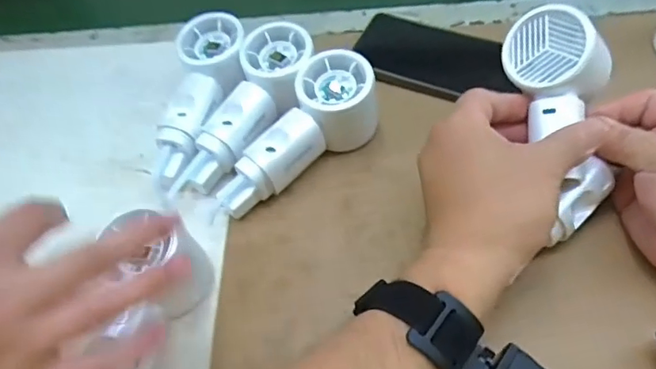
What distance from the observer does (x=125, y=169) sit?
1.429 feet

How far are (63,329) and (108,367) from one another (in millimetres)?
64

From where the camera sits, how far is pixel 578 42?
1.099 feet

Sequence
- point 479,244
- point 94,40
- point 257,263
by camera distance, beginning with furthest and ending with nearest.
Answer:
point 94,40 → point 257,263 → point 479,244

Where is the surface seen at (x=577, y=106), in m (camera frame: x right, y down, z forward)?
(0.160, -0.050, 0.344)

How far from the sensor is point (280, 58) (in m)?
0.429

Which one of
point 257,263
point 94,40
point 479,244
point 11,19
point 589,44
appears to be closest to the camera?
point 479,244

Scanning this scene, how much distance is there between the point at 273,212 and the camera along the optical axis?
1.313 feet

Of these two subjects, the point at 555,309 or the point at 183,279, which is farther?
the point at 555,309

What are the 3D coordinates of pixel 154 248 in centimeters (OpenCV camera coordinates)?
(-10.7, 3.9, 33.0)

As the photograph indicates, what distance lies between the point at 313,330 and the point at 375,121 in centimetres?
17.8

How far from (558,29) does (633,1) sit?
22.4 cm

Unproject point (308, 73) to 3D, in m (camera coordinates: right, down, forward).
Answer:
(-0.015, -0.085, 0.408)

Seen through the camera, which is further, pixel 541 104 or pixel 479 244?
pixel 541 104

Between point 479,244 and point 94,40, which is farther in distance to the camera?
point 94,40

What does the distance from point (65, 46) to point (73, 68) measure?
3.3cm

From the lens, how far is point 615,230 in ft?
1.198

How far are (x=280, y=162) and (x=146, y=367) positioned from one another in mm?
158

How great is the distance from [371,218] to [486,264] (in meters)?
0.121

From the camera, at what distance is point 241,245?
1.259ft

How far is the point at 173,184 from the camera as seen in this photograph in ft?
1.307

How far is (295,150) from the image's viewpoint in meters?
0.386

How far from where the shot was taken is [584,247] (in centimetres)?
35.9
